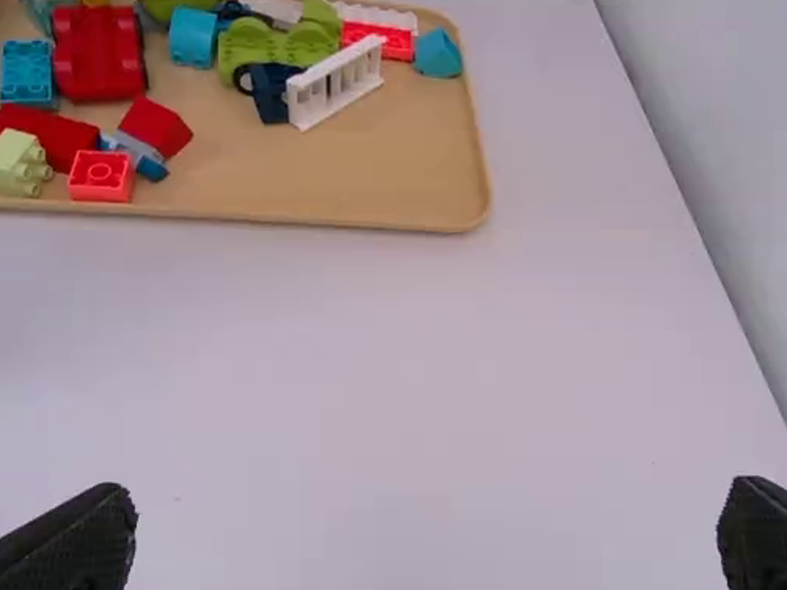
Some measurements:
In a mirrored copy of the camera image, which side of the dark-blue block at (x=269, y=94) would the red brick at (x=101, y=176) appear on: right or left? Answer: Right.
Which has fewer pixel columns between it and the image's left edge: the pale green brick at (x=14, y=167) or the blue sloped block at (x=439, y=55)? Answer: The pale green brick.
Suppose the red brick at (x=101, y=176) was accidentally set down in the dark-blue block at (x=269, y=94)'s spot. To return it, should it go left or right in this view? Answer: Left.
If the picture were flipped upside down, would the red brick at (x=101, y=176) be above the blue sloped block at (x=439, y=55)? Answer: Yes.
